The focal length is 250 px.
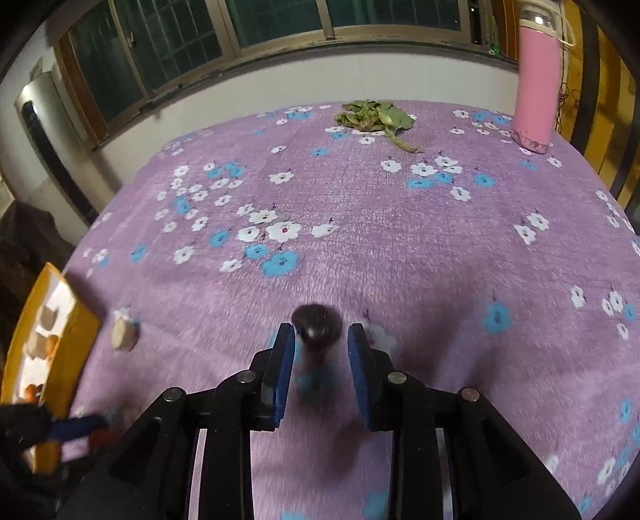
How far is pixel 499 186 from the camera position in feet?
0.614

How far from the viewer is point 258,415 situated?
0.209 ft

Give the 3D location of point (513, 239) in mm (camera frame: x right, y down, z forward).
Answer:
(155, -21, 149)

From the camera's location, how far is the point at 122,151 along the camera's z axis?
1165 millimetres

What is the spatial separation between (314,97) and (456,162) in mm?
942

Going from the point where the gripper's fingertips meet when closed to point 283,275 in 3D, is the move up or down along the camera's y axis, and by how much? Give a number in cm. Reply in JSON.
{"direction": "up", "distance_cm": 3.1}

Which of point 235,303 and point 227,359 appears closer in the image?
point 227,359

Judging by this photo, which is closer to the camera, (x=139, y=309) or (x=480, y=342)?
(x=480, y=342)

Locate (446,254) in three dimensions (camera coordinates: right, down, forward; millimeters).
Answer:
(89, -9, 155)

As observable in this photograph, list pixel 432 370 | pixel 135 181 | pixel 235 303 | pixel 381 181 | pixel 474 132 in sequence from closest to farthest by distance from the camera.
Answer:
1. pixel 432 370
2. pixel 235 303
3. pixel 381 181
4. pixel 474 132
5. pixel 135 181

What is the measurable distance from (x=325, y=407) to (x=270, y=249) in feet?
0.396

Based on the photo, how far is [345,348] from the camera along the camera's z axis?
131 millimetres

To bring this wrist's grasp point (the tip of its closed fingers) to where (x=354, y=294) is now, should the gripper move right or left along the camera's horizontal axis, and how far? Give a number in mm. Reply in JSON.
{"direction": "right", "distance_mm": 21}

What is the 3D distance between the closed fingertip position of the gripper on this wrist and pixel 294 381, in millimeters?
31

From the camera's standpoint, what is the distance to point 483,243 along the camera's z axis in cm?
15.4

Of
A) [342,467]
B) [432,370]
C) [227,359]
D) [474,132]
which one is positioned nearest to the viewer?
[342,467]

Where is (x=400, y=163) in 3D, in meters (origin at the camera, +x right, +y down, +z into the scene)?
(0.084, -0.106, 0.226)

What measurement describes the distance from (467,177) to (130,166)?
1.961 m

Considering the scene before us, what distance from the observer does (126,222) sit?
28.2cm

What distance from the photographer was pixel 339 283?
0.157 metres

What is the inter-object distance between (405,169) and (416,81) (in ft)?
2.967

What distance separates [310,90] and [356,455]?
3.808 ft

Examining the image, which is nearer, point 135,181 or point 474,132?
point 474,132

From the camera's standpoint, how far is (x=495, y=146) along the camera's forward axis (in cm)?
23.1

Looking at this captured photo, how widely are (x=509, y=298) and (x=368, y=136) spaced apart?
0.246 metres

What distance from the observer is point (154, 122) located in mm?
1015

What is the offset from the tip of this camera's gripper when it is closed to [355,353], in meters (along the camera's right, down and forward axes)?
(0.014, -0.001, -0.034)
